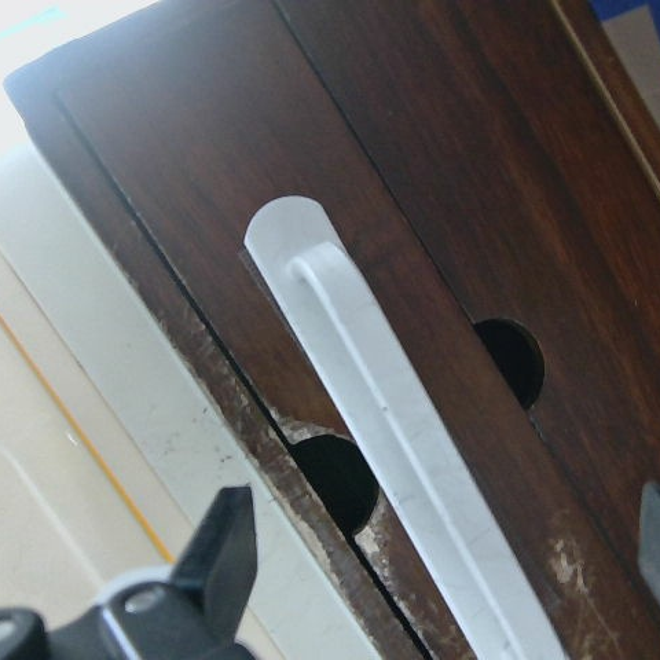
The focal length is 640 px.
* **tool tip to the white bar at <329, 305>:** 0.064 m
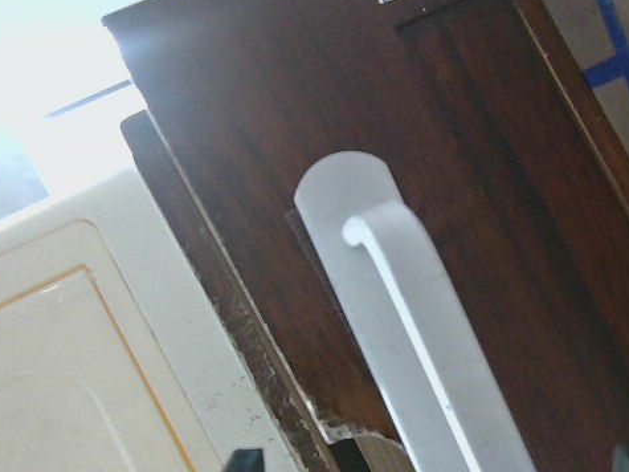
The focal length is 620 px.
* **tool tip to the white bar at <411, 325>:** 0.034 m
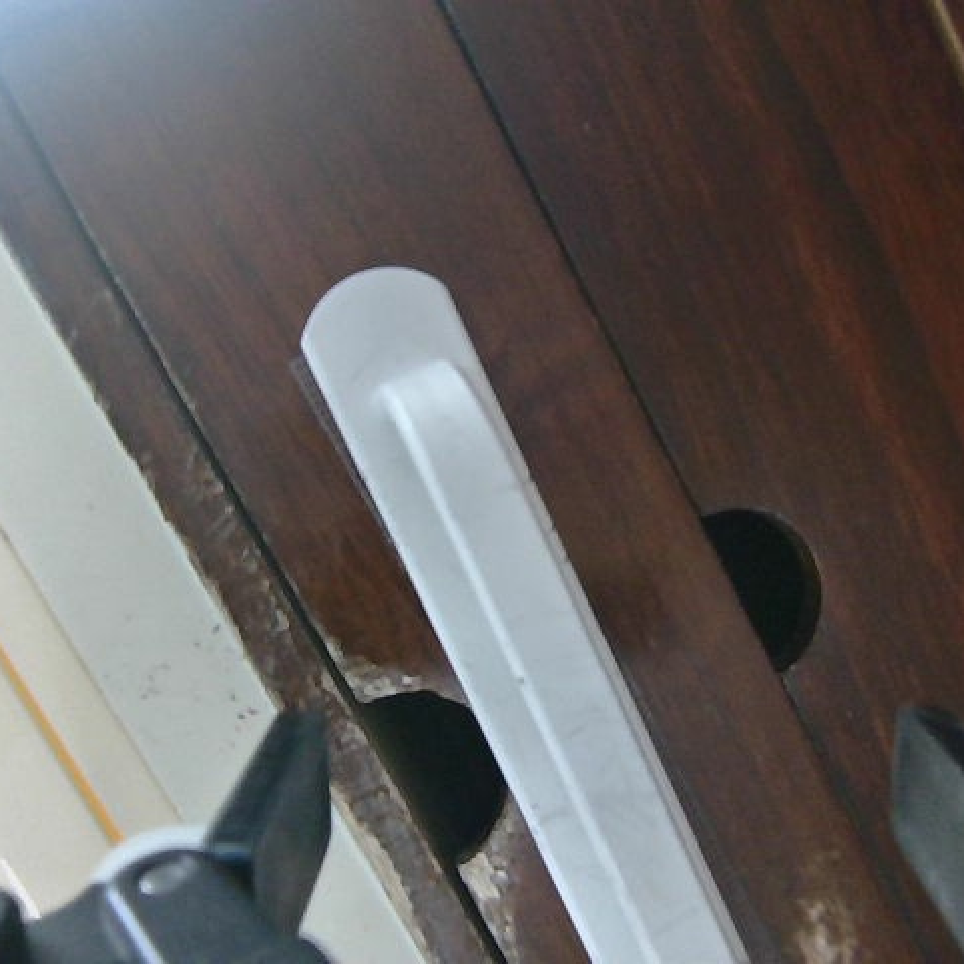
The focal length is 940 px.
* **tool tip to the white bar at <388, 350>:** 0.075 m
